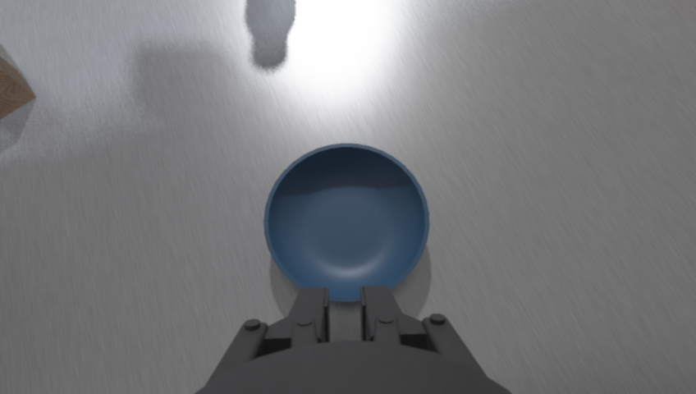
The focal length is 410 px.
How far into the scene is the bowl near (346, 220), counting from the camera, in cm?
The bowl near (346, 220) sits about 29.2 centimeters away.

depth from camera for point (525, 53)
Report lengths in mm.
346 millimeters.

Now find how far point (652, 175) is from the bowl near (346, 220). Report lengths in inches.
9.2 inches

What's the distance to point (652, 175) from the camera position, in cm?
Approximately 30.6 centimeters.

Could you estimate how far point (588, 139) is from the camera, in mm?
Close to 317 millimeters.

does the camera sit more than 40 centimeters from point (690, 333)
Nope

